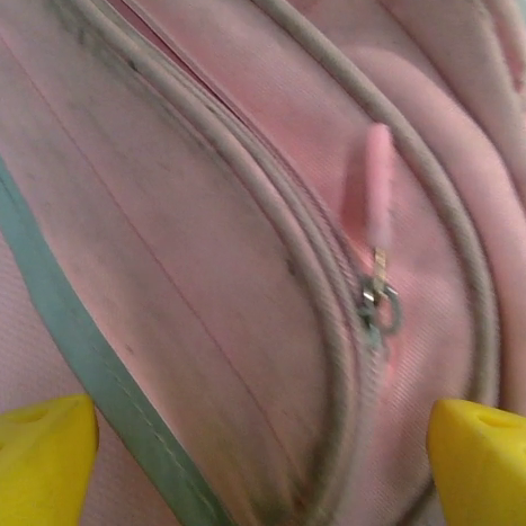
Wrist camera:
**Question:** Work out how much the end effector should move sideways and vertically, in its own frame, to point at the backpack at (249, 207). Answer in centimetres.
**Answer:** Move the gripper 0.5 cm to the left and 3.6 cm up.

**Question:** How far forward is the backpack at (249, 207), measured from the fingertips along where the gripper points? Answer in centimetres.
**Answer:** Close to 3.0 cm.

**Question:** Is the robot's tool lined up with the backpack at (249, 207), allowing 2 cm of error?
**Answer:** No.

